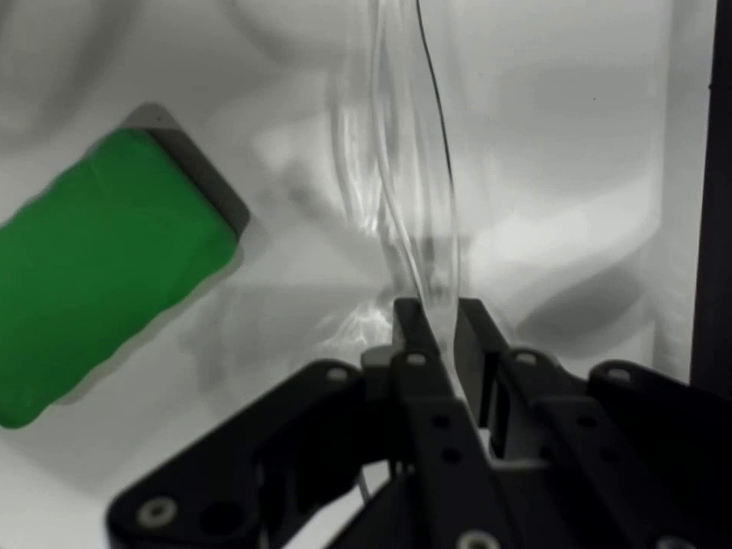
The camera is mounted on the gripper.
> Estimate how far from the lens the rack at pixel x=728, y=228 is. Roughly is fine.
0.23 metres
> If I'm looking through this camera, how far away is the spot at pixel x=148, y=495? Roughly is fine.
0.09 metres
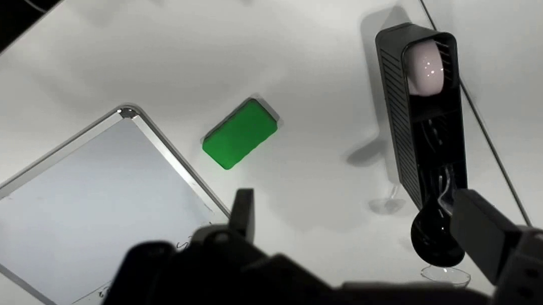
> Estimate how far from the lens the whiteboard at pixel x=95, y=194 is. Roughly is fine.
0.57 metres
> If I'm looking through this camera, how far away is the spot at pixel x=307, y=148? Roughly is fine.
0.57 metres
